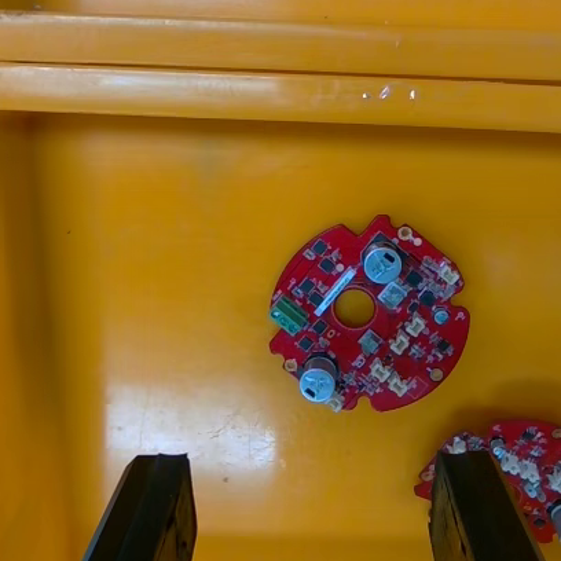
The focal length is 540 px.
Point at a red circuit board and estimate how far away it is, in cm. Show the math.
Pixel: (413, 333)
Edges: (296, 256), (446, 377)
Size in pixels = √((446 − 296)² + (377 − 256)²) = 193 px
Actual size ≈ 9.1 cm
Distance = focal length × actual size ÷ size in pixels = 540 × 9.1 ÷ 193 = 25.5 cm
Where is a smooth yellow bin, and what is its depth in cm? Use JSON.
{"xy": [189, 52], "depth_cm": 17.1}
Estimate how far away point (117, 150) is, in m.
0.241
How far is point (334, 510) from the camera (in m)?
0.291
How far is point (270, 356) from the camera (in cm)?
26.7
